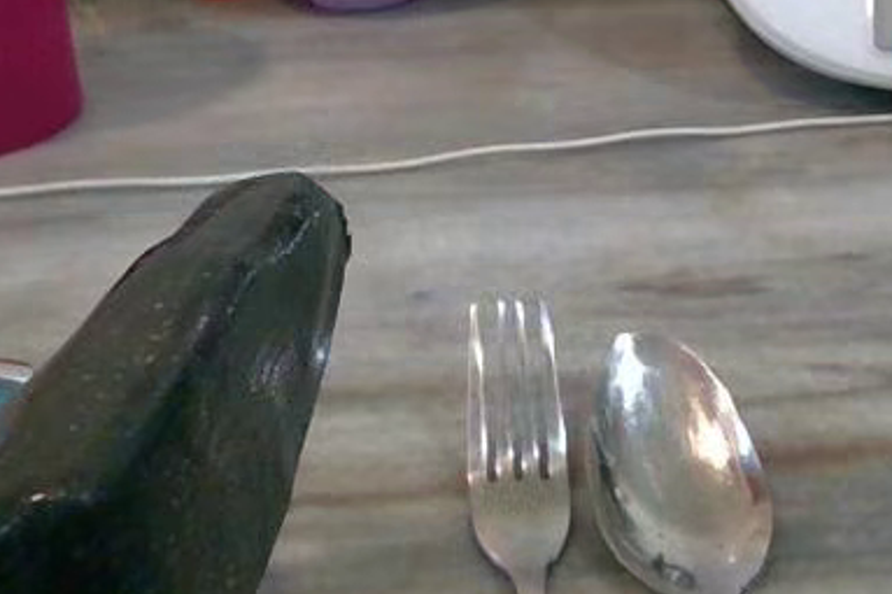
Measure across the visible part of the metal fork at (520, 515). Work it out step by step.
Actual size ≈ 2.2 cm
Edges: (470, 519), (570, 512)
Size in pixels = √((570 - 470)² + (519 - 512)²) = 100 px
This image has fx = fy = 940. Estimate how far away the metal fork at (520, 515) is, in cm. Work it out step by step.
Distance from the camera = focal length · actual size / size in pixels = 940 · 2.2 / 100 = 20.7 cm
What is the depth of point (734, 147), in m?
0.378
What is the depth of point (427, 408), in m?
0.242
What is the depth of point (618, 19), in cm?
50.9
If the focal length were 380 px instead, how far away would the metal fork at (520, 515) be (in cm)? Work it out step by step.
Distance from the camera = focal length · actual size / size in pixels = 380 · 2.2 / 100 = 8.4 cm
